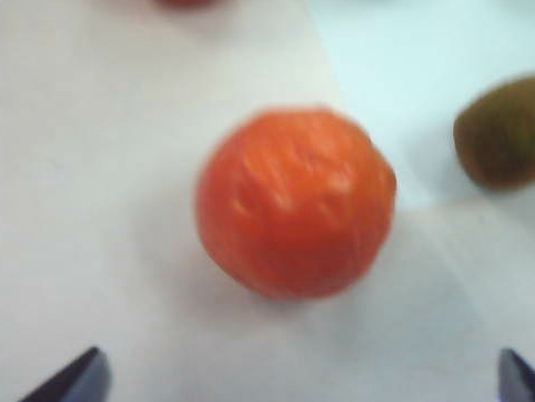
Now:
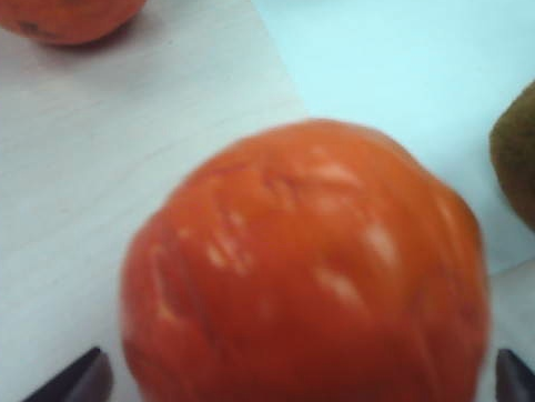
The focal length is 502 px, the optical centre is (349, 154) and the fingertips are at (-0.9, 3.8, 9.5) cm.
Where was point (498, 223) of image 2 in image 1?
[452, 174]
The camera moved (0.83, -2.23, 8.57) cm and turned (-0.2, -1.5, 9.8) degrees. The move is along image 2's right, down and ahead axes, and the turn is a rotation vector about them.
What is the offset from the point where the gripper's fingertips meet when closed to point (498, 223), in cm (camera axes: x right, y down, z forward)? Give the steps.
Same point in image 1: (452, 174)
Lens distortion: small
Without the rotation = (452, 174) rotated by (0.2, 1.5, -9.8) degrees = (467, 153)
Disparity in y = 153 - 223 = -70 px
Pixels from centre = 153 - 154 = -1 px
Depth = (focal length × move down - pixels from centre × move ahead) / disparity = (502 × (-2.23) - (-1) × 8.57) / (-70) = (-1119.46 - (-8.57)) / (-70) = -1110.89 / (-70) = 15.9 cm
Right of the camera = (x - centre x) × depth / focal length = (498 - 349) × 15.9 / 502 = 4.7 cm
Down from the camera = (y - centre y) × depth / focal length = (223 - 154) × 15.9 / 502 = 2.2 cm
Offset = (right, down, depth) - fingertips = (4.7, 2.2, 15.9) - (-0.9, 3.8, 9.5) = (5.6, -1.6, 6.4) cm
Would the fingertips close on that exact spot? no
